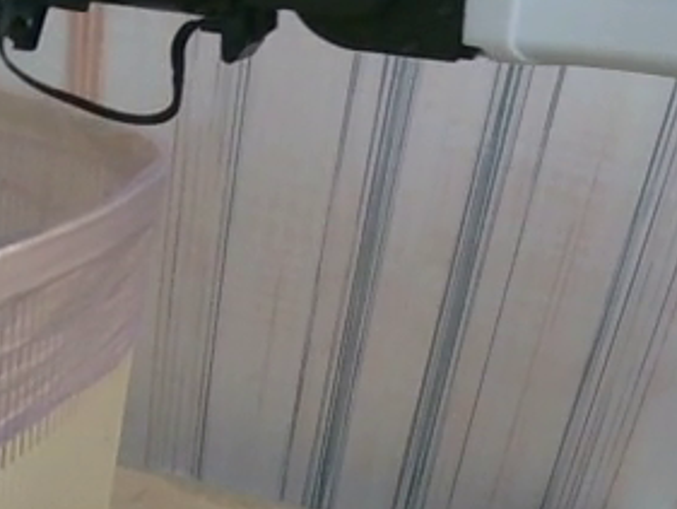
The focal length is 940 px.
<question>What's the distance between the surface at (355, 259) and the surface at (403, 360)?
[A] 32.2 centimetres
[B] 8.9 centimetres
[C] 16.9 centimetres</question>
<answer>B</answer>
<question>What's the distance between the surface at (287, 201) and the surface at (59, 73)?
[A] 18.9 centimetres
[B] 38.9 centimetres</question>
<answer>A</answer>
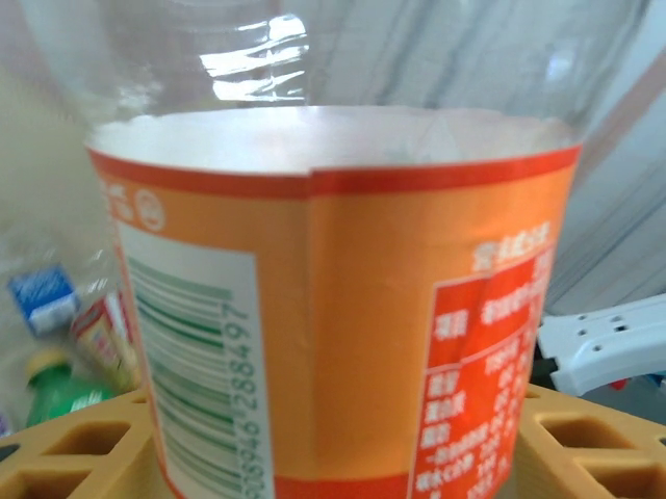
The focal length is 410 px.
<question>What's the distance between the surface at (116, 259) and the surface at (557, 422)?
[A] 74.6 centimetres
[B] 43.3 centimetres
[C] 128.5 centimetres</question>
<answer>B</answer>
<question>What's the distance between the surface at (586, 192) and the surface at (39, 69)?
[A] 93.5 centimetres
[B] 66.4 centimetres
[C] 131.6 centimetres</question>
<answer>B</answer>
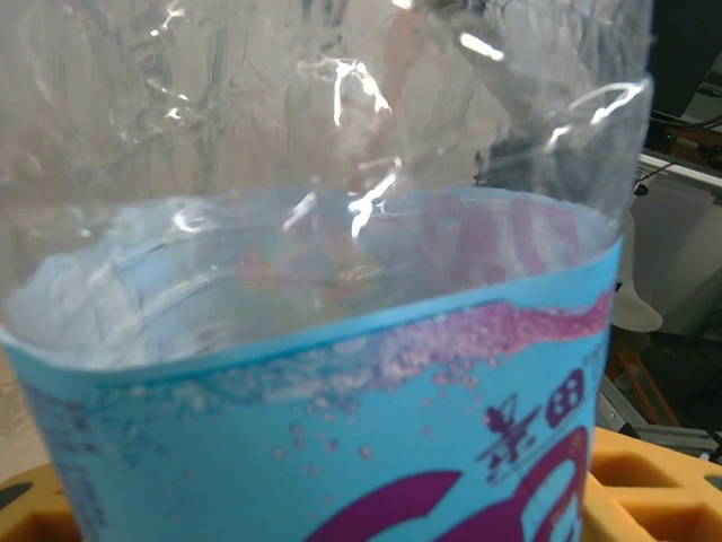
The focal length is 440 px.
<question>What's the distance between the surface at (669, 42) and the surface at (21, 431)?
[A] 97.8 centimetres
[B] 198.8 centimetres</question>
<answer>A</answer>
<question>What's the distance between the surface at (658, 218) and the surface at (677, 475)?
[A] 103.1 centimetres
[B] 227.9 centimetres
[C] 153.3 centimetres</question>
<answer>A</answer>
